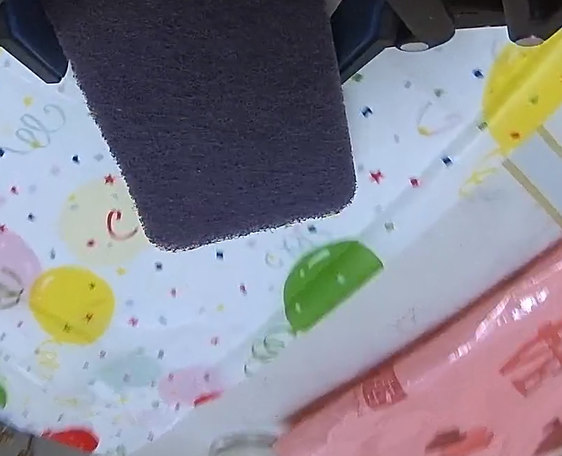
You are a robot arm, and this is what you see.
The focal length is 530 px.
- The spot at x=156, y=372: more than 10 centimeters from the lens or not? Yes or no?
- Yes
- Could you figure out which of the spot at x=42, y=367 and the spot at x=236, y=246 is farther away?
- The spot at x=42, y=367
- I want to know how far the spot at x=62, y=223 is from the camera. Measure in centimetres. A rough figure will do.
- 21 centimeters
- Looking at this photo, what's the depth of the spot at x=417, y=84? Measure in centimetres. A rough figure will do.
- 18 centimeters
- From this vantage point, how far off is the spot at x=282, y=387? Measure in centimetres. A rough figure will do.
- 29 centimeters
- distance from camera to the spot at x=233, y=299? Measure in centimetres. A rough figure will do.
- 24 centimeters
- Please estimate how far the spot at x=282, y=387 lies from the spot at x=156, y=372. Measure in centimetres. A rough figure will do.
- 7 centimeters
